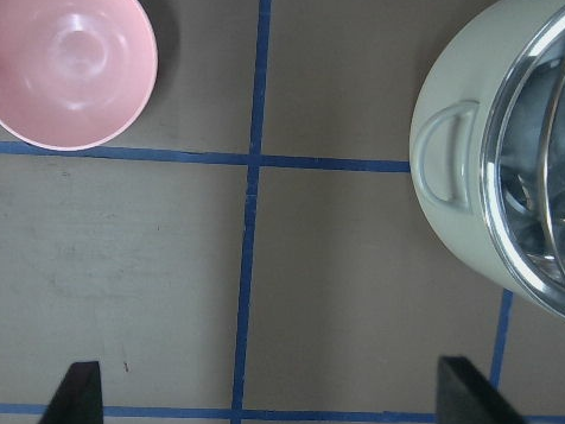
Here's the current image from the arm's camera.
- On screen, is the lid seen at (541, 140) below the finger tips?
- No
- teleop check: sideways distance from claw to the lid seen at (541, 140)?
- Right 18.4 cm
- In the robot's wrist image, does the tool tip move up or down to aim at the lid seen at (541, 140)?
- Up
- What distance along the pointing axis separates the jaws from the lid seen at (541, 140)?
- 18.3 cm
